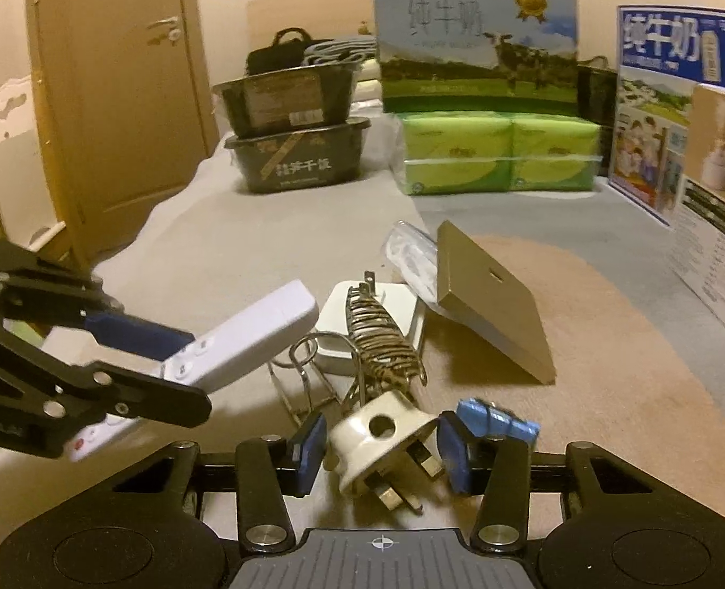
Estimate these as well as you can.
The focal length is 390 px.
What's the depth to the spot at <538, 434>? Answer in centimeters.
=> 17.6
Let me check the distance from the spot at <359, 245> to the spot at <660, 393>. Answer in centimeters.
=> 27.6
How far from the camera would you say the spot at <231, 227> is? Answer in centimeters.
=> 44.2
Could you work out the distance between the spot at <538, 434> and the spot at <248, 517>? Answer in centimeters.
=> 16.2
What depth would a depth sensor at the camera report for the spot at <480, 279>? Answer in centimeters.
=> 22.9
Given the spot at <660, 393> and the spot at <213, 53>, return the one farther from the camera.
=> spot at <213, 53>
